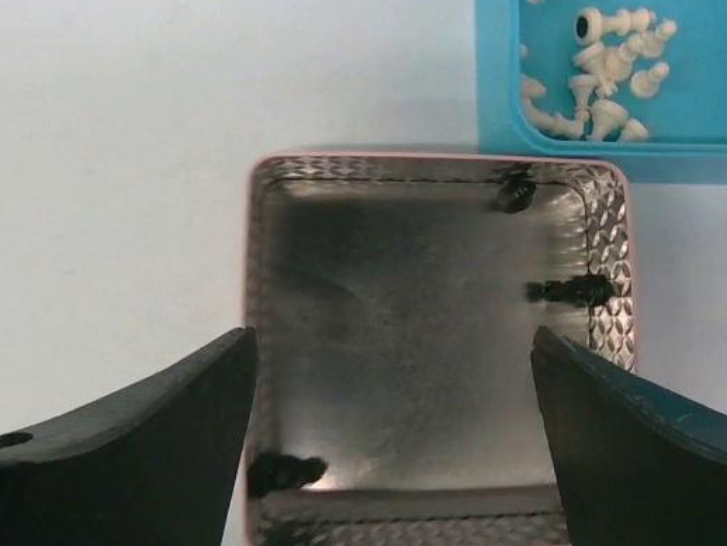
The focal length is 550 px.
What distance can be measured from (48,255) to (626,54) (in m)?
0.307

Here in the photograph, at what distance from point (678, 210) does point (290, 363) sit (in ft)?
0.725

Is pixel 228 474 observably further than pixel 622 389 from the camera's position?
Yes

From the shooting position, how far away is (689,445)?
6.9 cm

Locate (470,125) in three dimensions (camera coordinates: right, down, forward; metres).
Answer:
(0.057, -0.078, 0.289)

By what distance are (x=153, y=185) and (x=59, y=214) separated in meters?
0.047

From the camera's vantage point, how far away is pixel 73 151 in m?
0.281

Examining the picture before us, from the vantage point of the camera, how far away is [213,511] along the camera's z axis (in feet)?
0.378

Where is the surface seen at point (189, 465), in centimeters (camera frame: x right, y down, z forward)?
(-3.2, 3.5, 10.2)

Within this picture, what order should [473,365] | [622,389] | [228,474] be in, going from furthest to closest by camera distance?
[473,365] > [228,474] > [622,389]

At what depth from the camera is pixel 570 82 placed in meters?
0.284

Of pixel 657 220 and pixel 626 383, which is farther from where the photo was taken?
pixel 657 220

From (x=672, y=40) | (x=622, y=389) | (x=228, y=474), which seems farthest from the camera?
(x=672, y=40)

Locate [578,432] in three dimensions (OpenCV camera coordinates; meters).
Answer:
(0.043, 0.032, 0.108)

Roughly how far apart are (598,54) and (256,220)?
195 mm

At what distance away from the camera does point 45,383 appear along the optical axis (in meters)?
0.270

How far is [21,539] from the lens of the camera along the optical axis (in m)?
0.060

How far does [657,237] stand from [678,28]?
120 mm

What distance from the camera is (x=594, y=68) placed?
0.283 m

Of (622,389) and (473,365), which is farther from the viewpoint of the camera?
(473,365)

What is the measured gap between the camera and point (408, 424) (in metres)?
0.270

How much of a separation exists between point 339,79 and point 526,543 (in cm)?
24.0

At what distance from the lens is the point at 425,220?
279 millimetres
